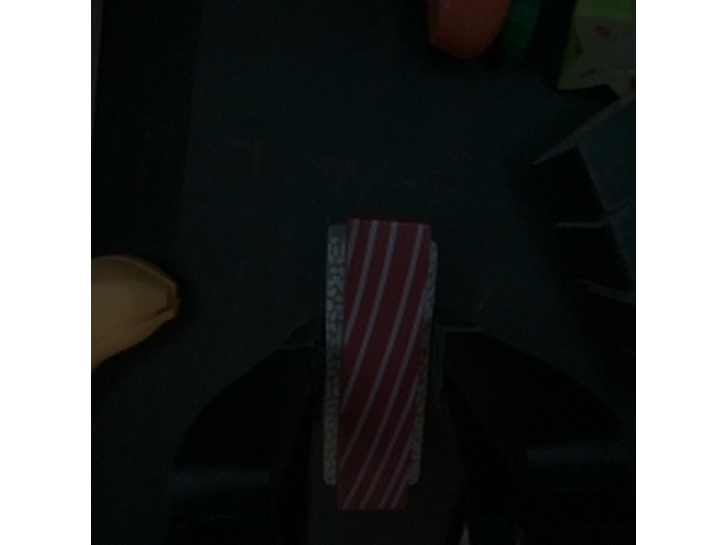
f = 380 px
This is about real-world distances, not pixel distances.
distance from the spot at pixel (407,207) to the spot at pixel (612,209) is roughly 8 cm
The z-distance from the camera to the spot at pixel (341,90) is 17 cm.
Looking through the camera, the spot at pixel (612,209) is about 13 cm away.
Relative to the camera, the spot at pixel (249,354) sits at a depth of 18 cm.
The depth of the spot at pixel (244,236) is 18 cm.
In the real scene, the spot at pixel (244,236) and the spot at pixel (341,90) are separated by 7 cm, point to point.
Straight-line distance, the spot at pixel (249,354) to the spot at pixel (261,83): 10 cm.
